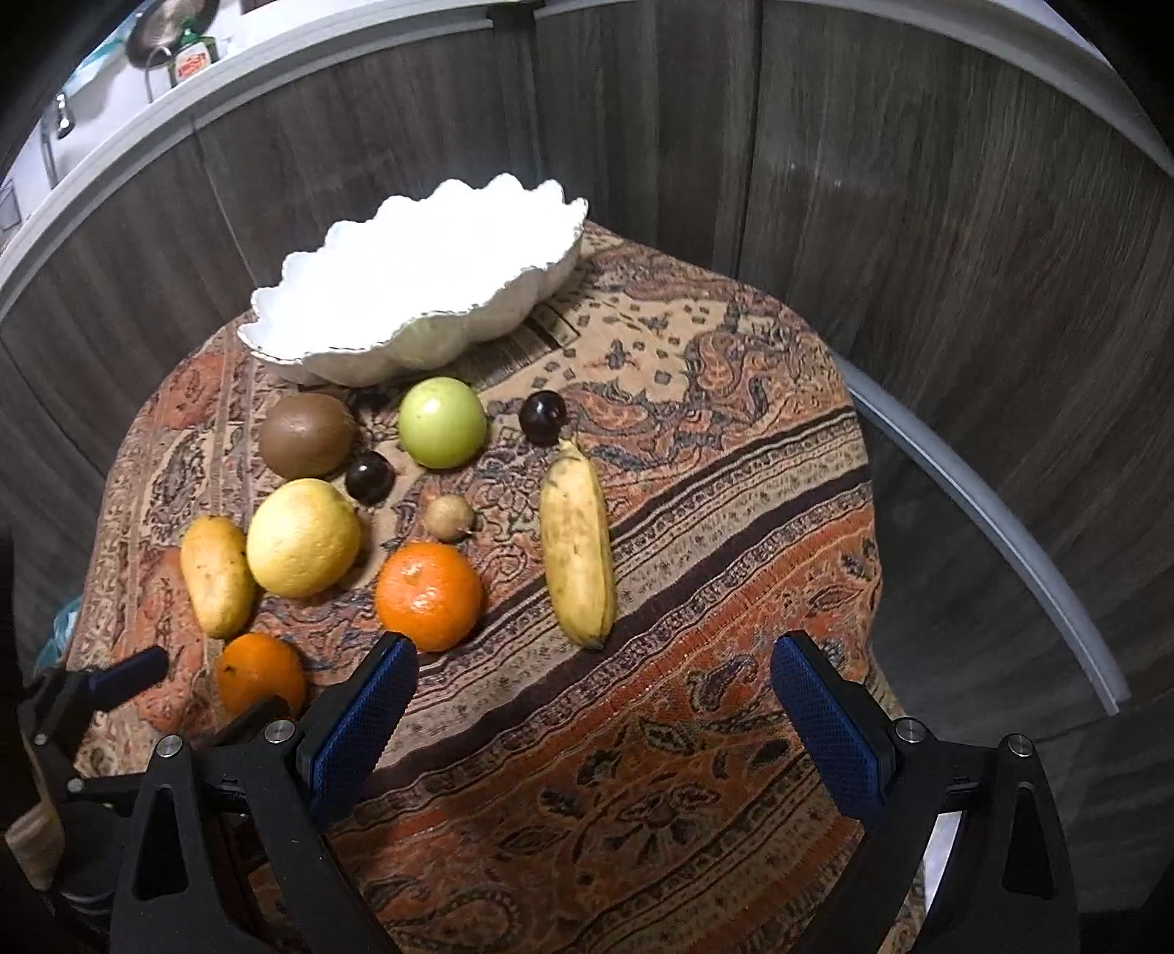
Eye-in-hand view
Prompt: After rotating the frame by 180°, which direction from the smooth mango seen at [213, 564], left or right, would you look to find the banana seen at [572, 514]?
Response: Left.

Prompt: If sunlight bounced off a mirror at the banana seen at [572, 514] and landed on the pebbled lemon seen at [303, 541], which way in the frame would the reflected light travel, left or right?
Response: Left.

